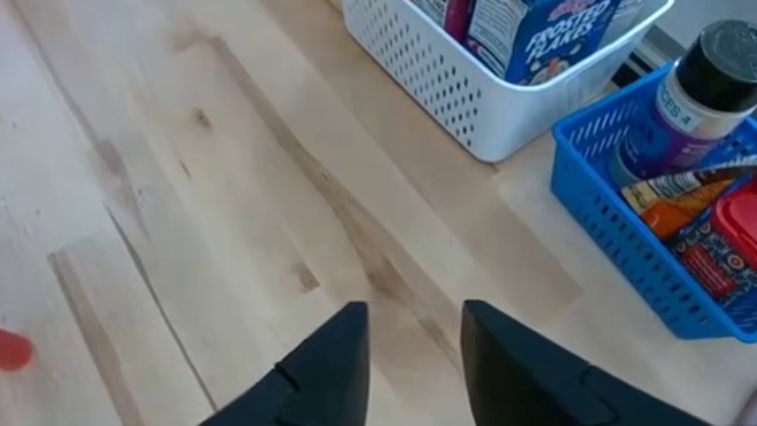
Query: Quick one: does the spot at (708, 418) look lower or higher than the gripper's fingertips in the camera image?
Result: In the camera image, the spot at (708, 418) appears lower than the gripper's fingertips.
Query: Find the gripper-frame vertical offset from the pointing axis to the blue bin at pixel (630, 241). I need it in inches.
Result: Shift 2in down.
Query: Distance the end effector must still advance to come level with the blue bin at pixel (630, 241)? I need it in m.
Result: 0.18m ahead.
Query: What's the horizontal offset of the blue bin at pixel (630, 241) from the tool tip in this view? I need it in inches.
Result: That's 5in to the right.
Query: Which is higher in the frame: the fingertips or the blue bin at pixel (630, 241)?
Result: In the frame, the blue bin at pixel (630, 241) appears higher than the fingertips.
